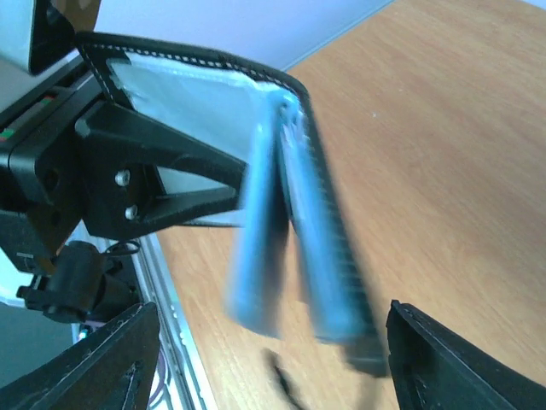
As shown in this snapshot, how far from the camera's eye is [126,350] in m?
0.075

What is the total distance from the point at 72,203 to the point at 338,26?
2.324ft

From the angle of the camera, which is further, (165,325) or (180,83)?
(165,325)

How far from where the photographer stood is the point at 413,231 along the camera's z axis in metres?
0.413

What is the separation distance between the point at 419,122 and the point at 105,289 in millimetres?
490

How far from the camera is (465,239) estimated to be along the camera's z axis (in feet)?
1.276

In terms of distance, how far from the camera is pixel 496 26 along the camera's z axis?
52.4 centimetres

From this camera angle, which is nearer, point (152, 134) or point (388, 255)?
point (152, 134)

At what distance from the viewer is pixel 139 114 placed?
13.5 cm

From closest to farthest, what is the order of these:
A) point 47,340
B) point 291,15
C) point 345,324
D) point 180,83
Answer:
point 345,324, point 180,83, point 47,340, point 291,15

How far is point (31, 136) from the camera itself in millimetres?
112

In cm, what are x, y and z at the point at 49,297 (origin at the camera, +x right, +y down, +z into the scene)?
(-24.0, 10.3, 35.9)

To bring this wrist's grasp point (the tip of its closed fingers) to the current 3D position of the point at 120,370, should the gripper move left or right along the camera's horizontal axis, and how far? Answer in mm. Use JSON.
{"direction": "left", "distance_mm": 34}

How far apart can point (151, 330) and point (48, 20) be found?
9.8 cm

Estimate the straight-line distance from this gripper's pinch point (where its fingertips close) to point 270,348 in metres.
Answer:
0.336

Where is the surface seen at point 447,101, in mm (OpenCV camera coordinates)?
(259, -148, 487)

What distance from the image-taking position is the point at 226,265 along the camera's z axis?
1.559 feet

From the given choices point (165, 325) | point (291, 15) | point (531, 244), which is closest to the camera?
point (531, 244)

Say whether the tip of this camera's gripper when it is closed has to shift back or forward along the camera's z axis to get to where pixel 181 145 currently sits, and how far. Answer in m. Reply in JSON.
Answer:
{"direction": "forward", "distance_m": 0.040}

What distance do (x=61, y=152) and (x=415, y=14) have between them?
66.5 centimetres

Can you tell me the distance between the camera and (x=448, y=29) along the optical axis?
1.817 feet

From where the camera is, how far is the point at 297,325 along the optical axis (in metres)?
0.404

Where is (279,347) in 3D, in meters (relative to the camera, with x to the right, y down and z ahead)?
(0.010, 0.172, 0.399)

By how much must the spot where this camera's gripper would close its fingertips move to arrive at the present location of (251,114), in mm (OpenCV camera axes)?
(-7, -65, 23)

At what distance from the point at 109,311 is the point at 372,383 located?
337 mm

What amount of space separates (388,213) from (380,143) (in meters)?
0.114
